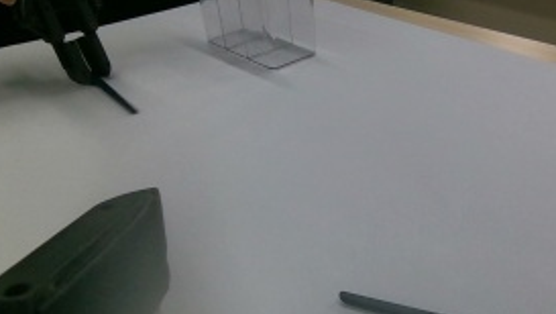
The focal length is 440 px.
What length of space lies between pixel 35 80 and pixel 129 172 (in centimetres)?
22.8

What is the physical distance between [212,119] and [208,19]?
171 mm

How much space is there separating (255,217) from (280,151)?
0.069m

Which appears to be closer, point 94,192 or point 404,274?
point 404,274

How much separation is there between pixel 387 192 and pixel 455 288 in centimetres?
7.9

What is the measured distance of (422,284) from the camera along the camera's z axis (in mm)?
203

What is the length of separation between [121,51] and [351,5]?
31.9 centimetres

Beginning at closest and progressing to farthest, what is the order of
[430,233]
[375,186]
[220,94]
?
[430,233] < [375,186] < [220,94]

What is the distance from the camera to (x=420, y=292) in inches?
7.82

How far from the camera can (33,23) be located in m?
0.412

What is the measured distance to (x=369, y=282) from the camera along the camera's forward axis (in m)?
0.209

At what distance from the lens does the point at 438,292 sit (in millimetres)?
197

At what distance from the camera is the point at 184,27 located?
57.6cm

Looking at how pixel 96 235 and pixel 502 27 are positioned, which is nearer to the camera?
pixel 96 235

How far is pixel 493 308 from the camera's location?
7.30 inches

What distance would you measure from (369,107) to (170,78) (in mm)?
201

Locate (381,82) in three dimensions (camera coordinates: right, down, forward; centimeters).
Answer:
(9.4, -6.7, 39.2)

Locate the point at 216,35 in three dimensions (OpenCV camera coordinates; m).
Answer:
(-0.063, -0.129, 0.490)

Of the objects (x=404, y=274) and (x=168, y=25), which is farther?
(x=168, y=25)

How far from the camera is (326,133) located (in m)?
0.329

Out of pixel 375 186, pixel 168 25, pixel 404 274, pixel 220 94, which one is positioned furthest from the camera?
pixel 168 25

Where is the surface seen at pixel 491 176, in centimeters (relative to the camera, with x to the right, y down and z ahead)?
(13.4, 1.2, 26.3)

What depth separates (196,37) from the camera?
1.765ft
